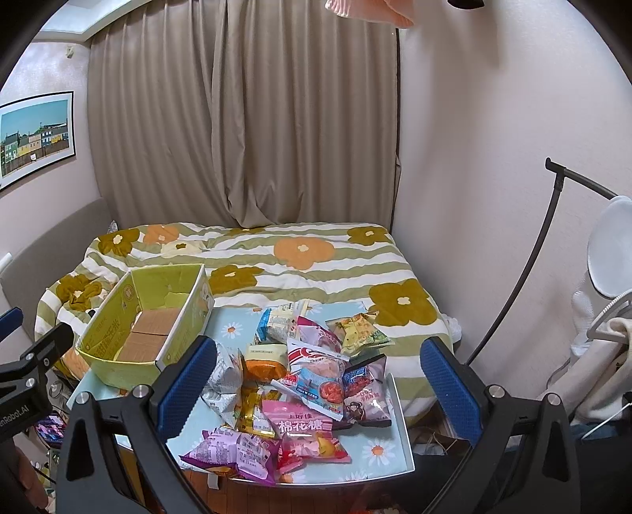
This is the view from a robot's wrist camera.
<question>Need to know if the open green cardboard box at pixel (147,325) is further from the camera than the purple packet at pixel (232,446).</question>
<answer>Yes</answer>
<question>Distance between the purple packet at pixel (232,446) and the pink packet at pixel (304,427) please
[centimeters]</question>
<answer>10.0 cm</answer>
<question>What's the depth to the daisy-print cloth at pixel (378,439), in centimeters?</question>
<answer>30.0 cm</answer>
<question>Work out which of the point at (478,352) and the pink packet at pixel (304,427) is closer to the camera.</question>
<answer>The pink packet at pixel (304,427)</answer>
